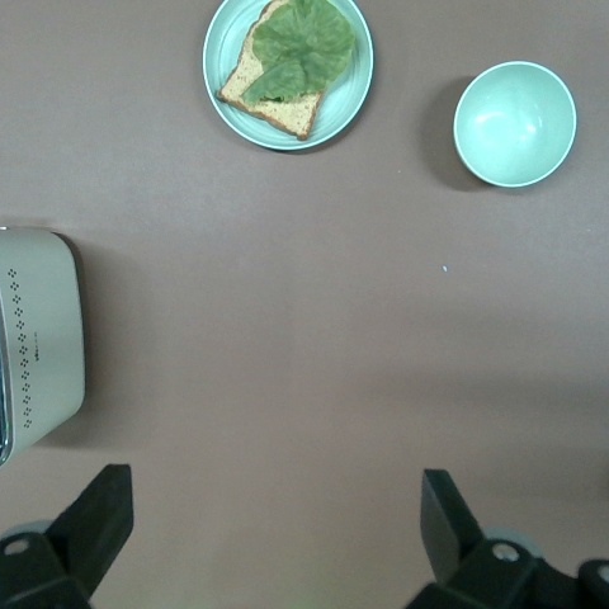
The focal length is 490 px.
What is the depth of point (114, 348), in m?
0.648
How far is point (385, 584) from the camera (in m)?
0.684
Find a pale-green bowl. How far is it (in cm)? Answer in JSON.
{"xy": [514, 119], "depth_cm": 58.3}
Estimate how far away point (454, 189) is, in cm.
60.8
